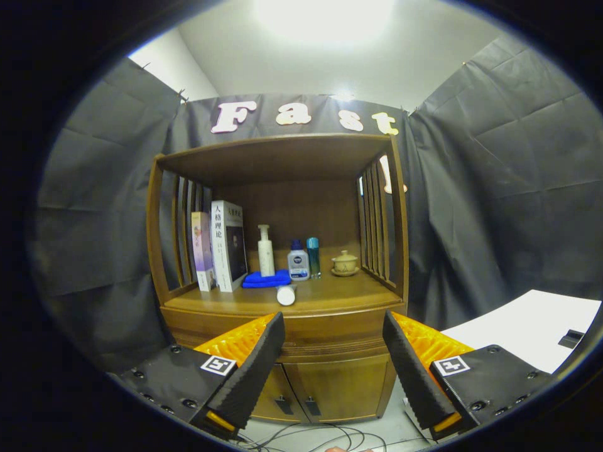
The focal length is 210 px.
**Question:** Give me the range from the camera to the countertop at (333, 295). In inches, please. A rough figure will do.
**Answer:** 17

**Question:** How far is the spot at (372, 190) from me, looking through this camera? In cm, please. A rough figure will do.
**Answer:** 55

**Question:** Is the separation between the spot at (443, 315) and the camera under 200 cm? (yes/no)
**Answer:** Yes

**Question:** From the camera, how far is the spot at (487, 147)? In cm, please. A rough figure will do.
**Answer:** 64

